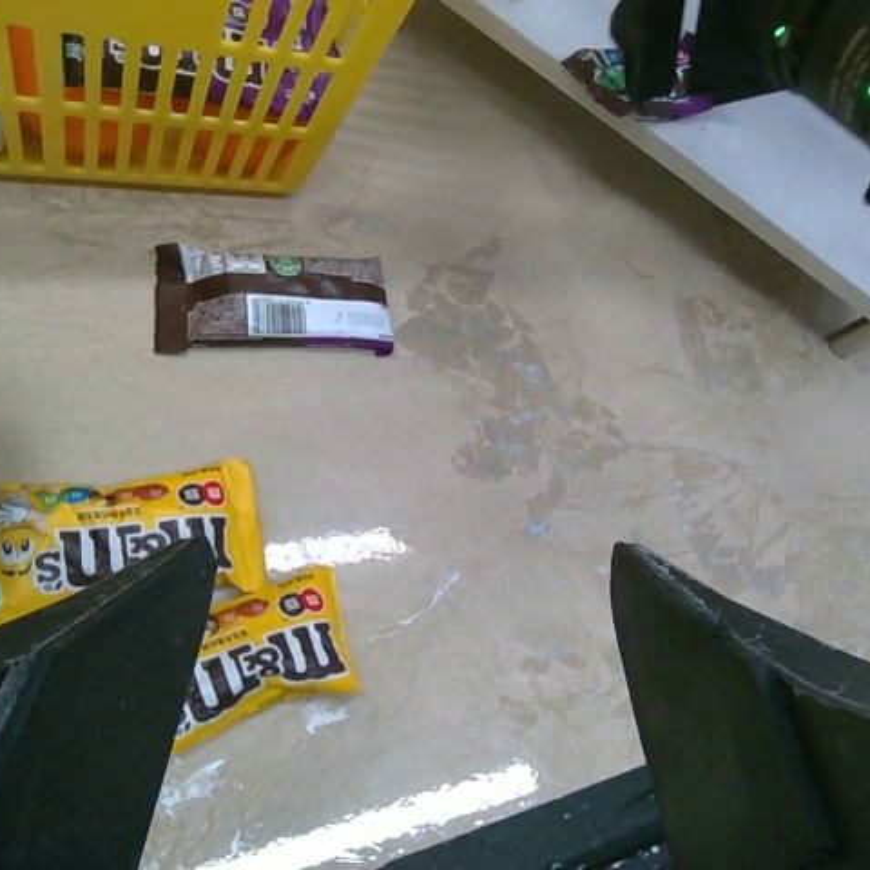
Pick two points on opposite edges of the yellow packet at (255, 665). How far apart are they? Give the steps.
True size ~ 4.8 cm
Edges: (234, 600), (269, 705)
Apparent size = sqrt((269 - 234)**2 + (705 - 600)**2) = 111 px
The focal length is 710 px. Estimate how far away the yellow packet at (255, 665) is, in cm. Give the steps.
Depth = focal length * true size / apparent size = 710 * 4.8 / 111 = 30.7 cm
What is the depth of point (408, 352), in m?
0.418
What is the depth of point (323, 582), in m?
0.339
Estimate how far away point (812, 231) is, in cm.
51.7
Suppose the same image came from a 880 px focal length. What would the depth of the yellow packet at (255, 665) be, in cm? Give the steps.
Depth = focal length * true size / apparent size = 880 * 4.8 / 111 = 38.1 cm
